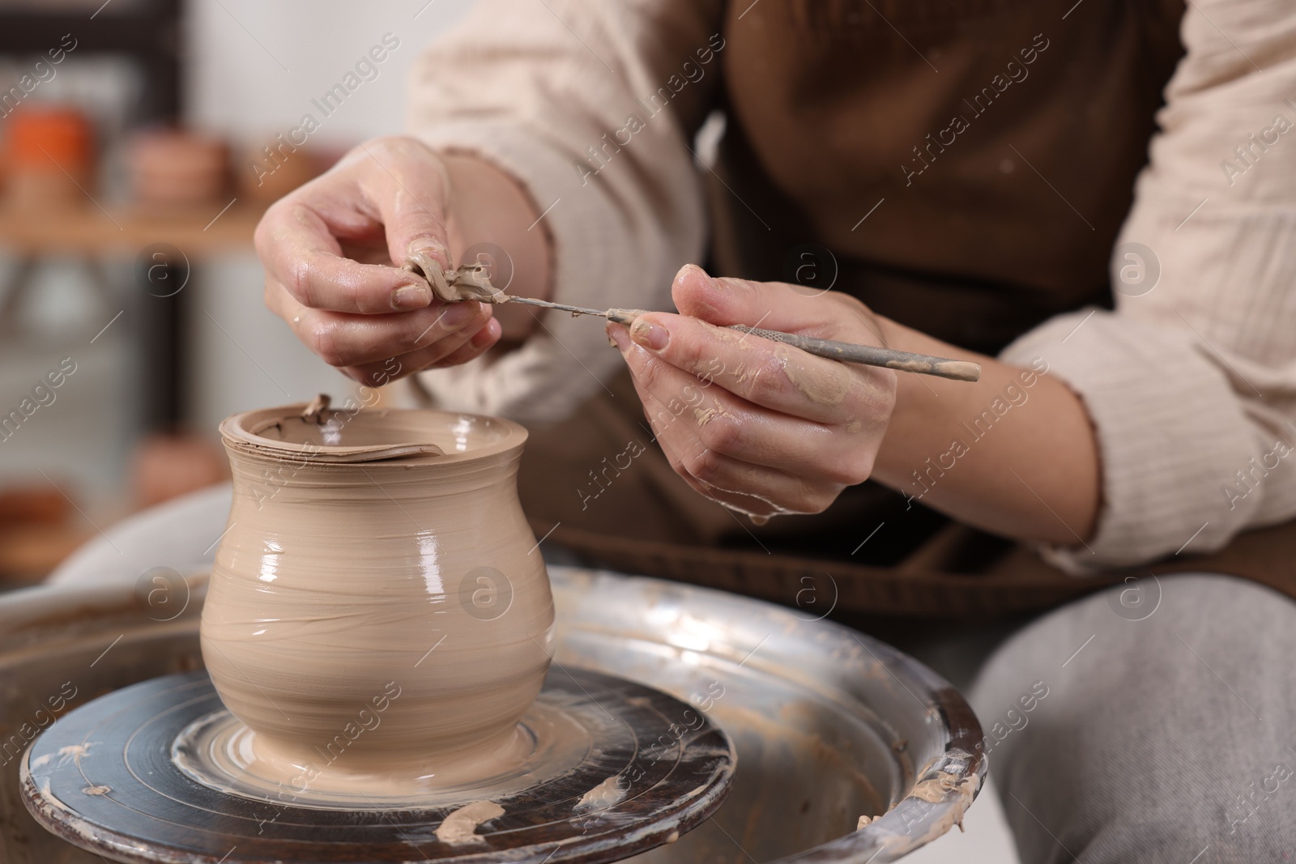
* **length estimate for the pot rim:** 3.9 in
* **length estimate for the pottery tool near (812, 345):** 7.1 in
* **width of the clay shaving near (457, 280):** 0.5 in
* **distance from camera to the clay shaving near (457, 280):** 23.1 in
